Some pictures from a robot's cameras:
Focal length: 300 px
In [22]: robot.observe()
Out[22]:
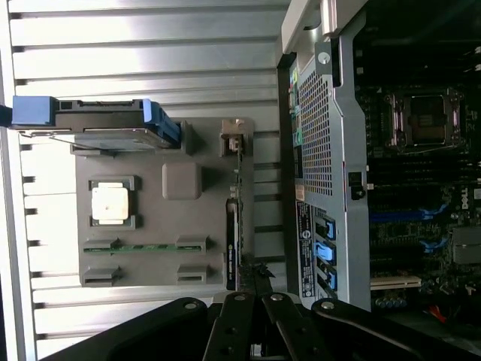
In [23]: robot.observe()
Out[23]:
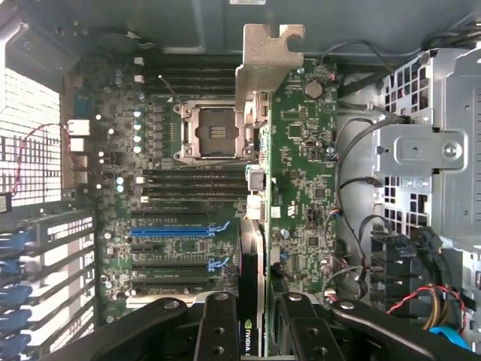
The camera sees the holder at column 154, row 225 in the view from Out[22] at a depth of 0.366 m.
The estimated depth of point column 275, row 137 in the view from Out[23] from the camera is 0.353 m.
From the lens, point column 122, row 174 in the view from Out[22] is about 0.362 m away.
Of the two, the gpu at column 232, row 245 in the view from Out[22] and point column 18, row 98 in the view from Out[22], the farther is the gpu at column 232, row 245 in the view from Out[22].
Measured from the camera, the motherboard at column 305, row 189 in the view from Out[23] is 0.355 m away.
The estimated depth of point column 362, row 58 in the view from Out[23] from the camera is 0.351 m.
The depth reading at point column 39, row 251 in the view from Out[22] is 0.368 m.
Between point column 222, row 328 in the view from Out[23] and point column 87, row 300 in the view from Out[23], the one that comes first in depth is point column 222, row 328 in the view from Out[23].
